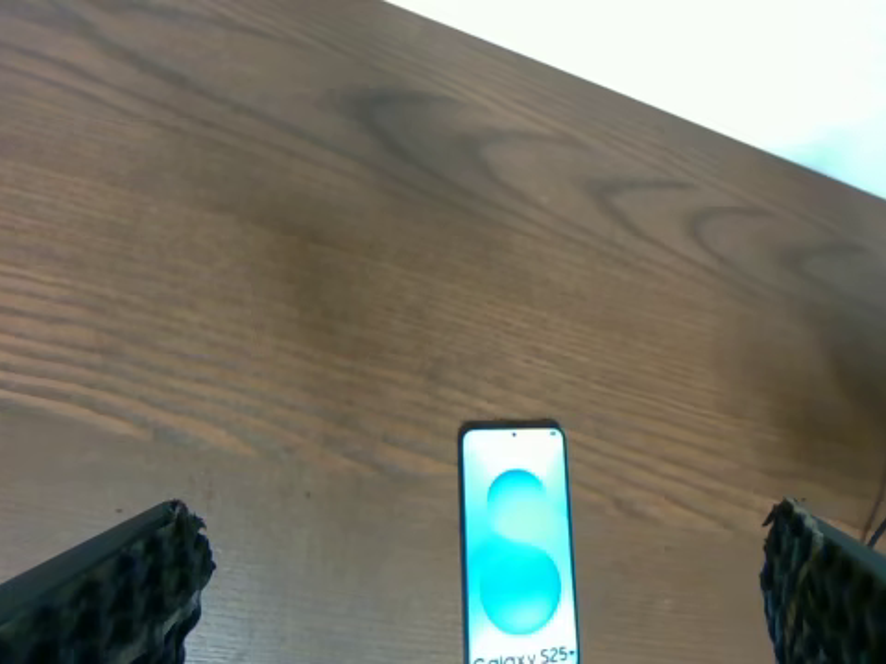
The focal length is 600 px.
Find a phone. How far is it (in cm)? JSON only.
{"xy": [514, 452], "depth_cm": 39.8}
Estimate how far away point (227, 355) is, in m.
0.360
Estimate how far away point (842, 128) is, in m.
0.523
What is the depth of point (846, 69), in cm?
46.0
